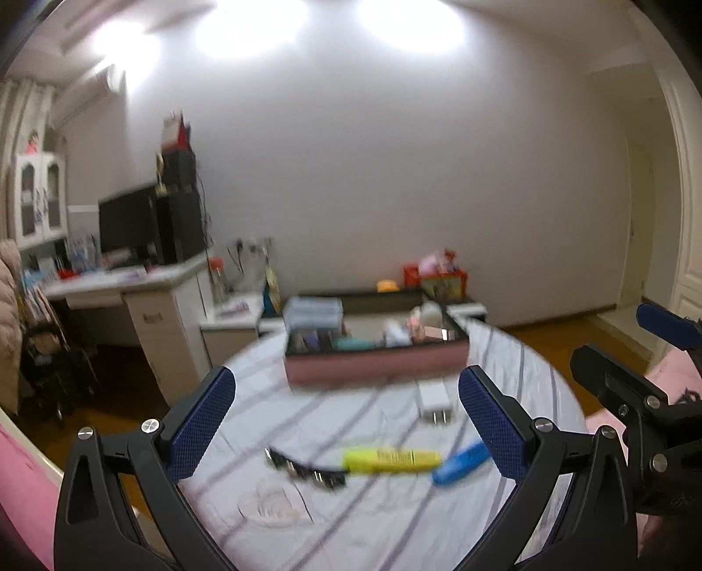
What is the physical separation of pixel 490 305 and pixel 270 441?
5.980 ft

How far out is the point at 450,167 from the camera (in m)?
1.401

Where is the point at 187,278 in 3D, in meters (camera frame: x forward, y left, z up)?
(1.093, 0.718, 0.050)

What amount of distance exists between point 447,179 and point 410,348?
138.1cm

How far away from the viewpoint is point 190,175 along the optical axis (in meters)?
1.147

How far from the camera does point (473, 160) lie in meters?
1.397

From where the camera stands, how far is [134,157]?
3.928ft

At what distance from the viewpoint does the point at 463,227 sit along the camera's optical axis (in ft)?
4.997

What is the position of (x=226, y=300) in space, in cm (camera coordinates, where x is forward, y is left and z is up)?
(141.1, 65.6, -6.5)

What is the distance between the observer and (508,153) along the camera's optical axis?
1387 millimetres

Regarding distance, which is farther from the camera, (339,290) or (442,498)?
(339,290)

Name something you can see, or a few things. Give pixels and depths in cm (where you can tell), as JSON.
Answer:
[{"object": "black hair clip", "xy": [305, 470], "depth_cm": 22.9}, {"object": "pink box", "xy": [377, 367], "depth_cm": 37.8}, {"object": "clear plastic case", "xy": [313, 312]}]

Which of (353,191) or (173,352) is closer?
(173,352)

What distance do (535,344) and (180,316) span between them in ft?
7.180

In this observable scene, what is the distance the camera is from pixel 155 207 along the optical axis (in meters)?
1.010

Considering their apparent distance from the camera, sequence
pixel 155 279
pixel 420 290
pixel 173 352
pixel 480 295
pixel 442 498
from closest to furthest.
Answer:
1. pixel 442 498
2. pixel 420 290
3. pixel 155 279
4. pixel 173 352
5. pixel 480 295

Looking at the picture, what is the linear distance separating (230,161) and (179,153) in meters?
0.329

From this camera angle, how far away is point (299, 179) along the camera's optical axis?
4.483 feet
